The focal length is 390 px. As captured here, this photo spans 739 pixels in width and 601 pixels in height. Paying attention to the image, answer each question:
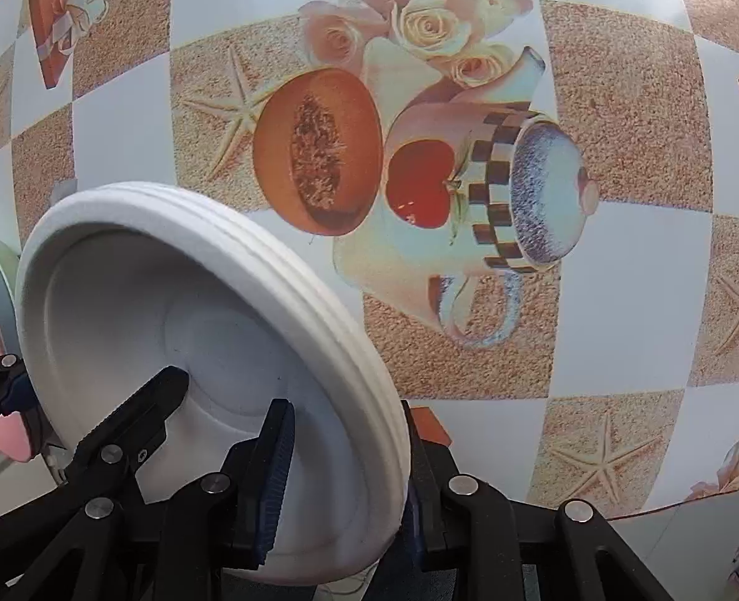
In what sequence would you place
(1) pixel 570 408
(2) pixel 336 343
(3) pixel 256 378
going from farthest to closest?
(3) pixel 256 378
(1) pixel 570 408
(2) pixel 336 343

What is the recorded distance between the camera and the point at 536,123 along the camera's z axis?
0.08 metres

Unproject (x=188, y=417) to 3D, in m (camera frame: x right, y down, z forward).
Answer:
(-0.070, 0.046, 0.134)

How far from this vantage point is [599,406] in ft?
0.30

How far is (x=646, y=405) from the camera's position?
3.53 inches

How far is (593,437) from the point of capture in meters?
0.09

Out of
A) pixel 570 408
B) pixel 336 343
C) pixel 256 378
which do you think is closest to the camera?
pixel 336 343

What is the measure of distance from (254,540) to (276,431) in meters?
0.04

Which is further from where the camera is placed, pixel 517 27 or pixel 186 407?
pixel 186 407

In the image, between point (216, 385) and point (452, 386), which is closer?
point (452, 386)

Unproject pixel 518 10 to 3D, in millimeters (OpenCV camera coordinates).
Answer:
(38, -69, 68)

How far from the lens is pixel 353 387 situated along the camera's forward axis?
68mm

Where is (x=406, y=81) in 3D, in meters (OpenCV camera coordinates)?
(0.009, -0.051, 0.080)

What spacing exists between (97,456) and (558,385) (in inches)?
4.83

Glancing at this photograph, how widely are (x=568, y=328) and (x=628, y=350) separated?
0.02 metres

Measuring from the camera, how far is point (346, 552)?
0.277 feet

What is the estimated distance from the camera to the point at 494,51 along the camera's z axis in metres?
0.07

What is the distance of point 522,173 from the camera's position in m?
0.08

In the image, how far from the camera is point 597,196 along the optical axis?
7.9 centimetres

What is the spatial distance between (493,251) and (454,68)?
0.146ft
